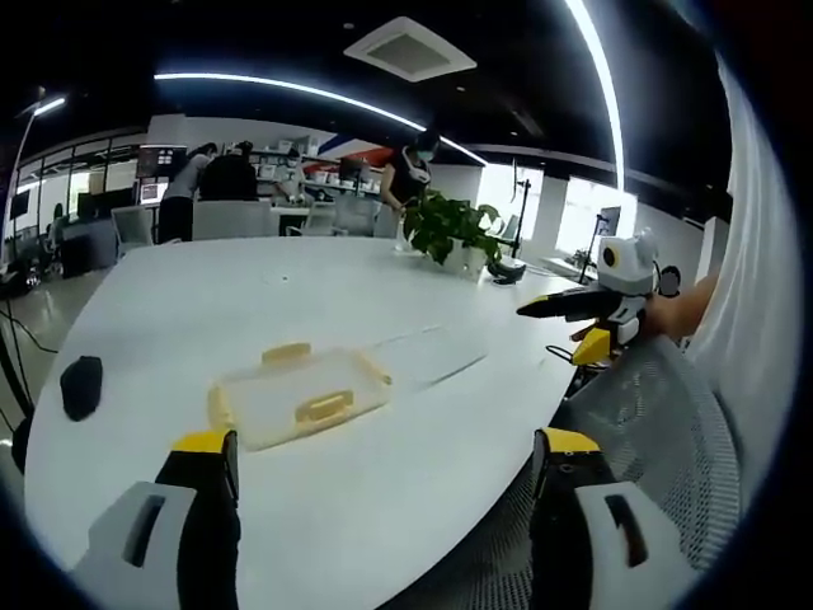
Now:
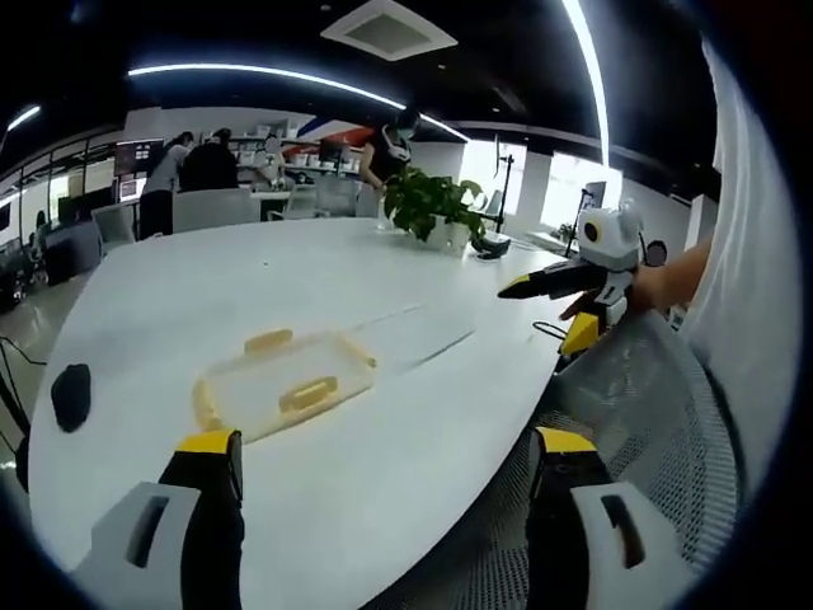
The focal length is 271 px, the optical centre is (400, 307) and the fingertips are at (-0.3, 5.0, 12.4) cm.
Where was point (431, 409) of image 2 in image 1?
[444, 428]
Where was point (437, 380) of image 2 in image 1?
[451, 400]
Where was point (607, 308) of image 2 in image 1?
[620, 326]
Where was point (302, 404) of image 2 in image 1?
[318, 416]
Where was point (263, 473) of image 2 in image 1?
[273, 480]
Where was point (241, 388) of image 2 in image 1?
[257, 396]
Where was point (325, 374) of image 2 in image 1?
[342, 388]
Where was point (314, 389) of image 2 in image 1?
[330, 402]
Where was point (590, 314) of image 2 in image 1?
[602, 329]
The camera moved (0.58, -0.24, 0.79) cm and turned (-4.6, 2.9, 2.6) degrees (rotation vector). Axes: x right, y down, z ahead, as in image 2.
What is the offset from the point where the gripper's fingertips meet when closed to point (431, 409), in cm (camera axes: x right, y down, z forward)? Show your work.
Same point in image 1: (444, 428)
Lens distortion: small
Without the rotation = (444, 428) rotated by (4.6, -2.9, -2.6) degrees = (434, 400)
Disparity in y = 400 - 409 = -9 px, too small to triangulate
Estimated depth ~ 26.2 cm
Right of the camera ~ 3.2 cm
Down from the camera ~ 10.5 cm
From the fingertips = (right, down, depth) - fingertips = (3.2, 10.5, 26.2) - (-0.3, 5.0, 12.4) = (3.5, 5.5, 13.8) cm
Between the fingers? no
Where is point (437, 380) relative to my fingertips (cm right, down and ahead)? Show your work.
Same point in image 1: (451, 400)
Lens distortion: small
Without the rotation = (451, 400) rotated by (4.6, -2.9, -2.6) degrees = (439, 374)
Disparity in y = 374 - 380 = -6 px, too small to triangulate
Estimated depth ~ 30.7 cm
Right of the camera ~ 4.4 cm
Down from the camera ~ 8.6 cm
From the fingertips = (right, down, depth) - fingertips = (4.4, 8.6, 30.7) - (-0.3, 5.0, 12.4) = (4.7, 3.6, 18.3) cm
Between the fingers? no
